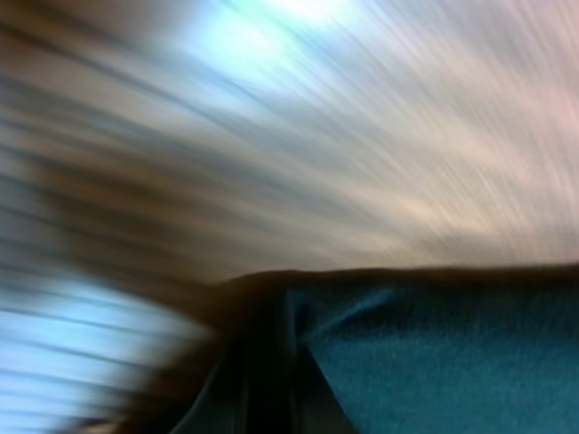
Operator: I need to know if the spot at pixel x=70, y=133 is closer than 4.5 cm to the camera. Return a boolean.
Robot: False
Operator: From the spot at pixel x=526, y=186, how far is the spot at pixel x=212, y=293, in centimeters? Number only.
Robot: 8.7
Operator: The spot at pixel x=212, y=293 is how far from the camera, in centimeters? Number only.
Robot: 8.7
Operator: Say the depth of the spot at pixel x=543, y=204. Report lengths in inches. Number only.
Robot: 4.5
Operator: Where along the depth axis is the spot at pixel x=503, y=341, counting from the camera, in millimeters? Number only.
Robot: 118
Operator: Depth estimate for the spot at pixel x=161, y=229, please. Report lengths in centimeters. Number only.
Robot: 7.4
